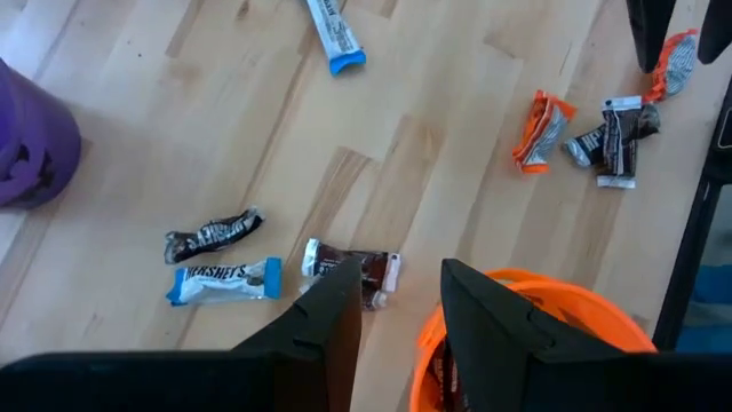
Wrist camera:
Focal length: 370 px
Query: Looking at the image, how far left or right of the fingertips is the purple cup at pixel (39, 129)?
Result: 10.0 inches left
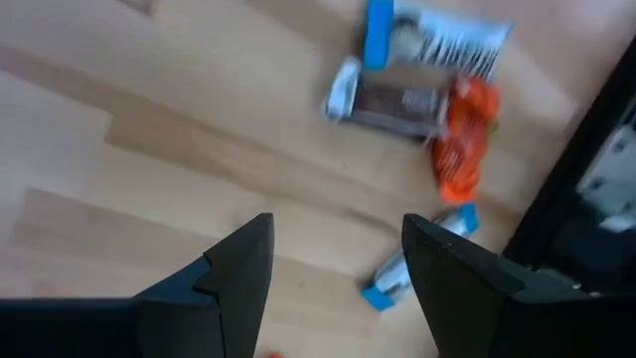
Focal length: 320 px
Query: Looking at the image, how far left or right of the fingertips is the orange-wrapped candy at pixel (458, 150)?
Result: 2.8 inches right
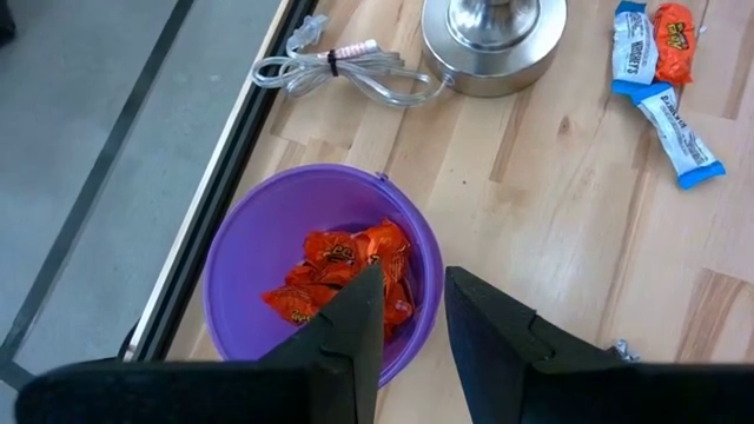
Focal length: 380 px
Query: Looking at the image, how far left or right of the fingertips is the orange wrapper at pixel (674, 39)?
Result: 9.3 inches right
